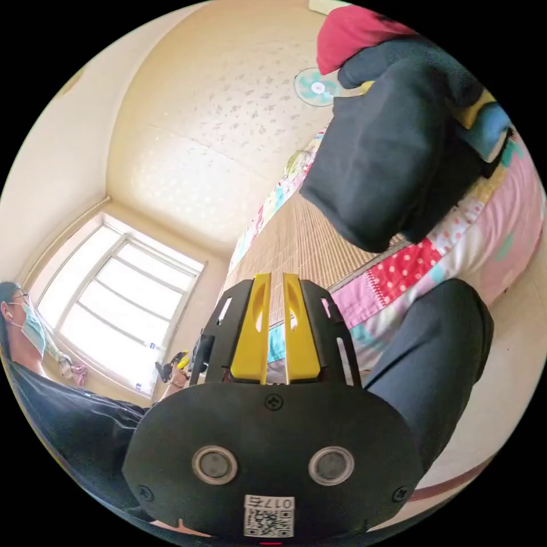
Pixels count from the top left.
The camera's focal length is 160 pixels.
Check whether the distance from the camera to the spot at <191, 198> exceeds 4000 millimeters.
no
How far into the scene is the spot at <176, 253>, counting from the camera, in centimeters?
around 197.9 centimeters
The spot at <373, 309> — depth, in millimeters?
around 215 millimeters
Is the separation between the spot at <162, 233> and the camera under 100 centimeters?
no
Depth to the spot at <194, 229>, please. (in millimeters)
around 2013 millimeters
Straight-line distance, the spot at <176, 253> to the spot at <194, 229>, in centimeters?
around 42.9 centimeters
